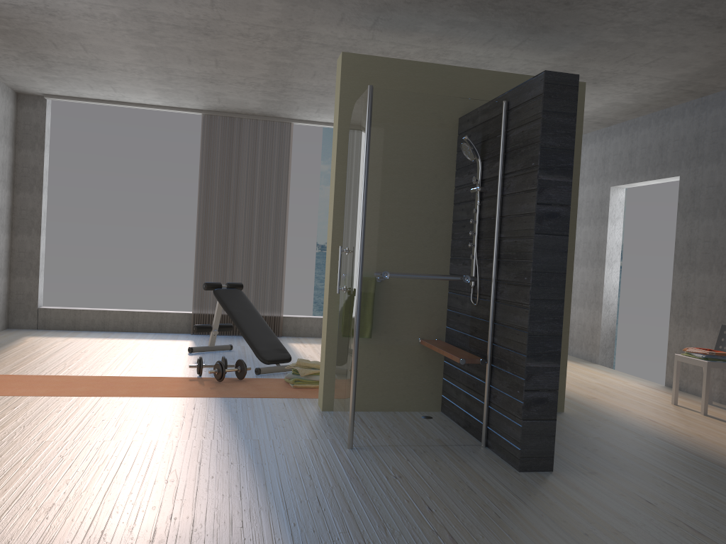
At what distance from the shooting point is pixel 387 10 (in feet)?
13.9

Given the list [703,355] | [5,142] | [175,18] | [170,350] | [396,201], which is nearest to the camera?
[396,201]

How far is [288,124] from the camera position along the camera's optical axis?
7.93m

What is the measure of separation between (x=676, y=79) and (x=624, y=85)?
1.39 feet

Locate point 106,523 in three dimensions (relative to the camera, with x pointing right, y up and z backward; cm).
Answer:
(-101, -99, -249)

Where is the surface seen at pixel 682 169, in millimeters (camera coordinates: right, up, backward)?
(3089, 991, -6080)

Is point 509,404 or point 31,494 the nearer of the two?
point 31,494

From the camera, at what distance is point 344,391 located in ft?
12.5

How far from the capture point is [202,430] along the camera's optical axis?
381 cm

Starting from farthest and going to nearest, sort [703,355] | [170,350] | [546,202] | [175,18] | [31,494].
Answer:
[170,350], [703,355], [175,18], [546,202], [31,494]

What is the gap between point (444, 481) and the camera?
317cm

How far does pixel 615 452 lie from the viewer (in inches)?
151

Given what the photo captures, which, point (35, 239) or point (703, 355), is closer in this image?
point (703, 355)

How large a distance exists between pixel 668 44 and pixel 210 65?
150 inches

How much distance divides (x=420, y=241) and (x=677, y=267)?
3.64 metres

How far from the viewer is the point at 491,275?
12.3ft

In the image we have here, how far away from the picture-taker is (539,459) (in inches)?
134

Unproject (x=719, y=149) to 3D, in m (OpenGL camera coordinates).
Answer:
(3.19, 1.10, -5.62)

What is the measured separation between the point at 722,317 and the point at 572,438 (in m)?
2.36

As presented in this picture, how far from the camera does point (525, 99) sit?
3.52 metres

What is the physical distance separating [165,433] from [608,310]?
5.39 meters

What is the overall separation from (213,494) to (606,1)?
3602 mm
